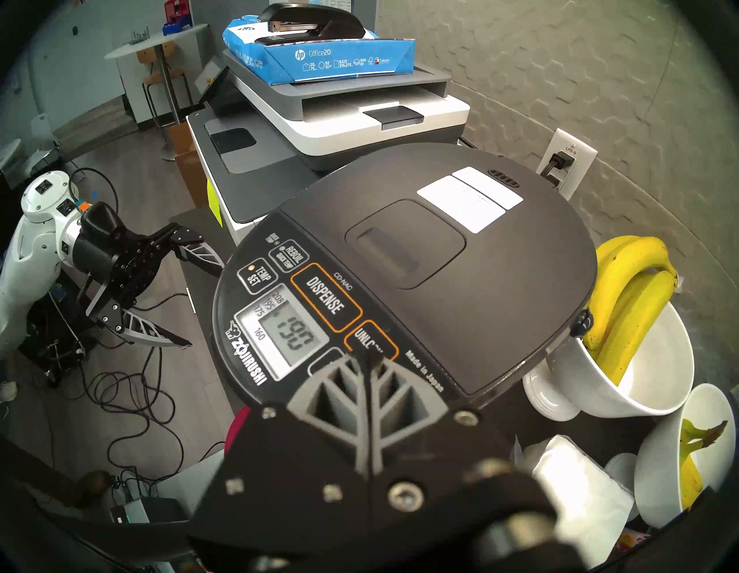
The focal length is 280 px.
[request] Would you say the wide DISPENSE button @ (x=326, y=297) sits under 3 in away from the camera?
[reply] no
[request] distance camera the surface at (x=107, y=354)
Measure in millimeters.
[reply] 1266 mm
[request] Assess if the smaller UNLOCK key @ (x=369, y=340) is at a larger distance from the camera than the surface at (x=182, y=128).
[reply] no
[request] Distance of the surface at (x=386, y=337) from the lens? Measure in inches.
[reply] 5.3 in
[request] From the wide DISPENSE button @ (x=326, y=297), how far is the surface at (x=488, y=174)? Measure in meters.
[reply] 0.174 m
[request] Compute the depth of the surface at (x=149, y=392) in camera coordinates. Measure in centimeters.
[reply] 118.6 cm
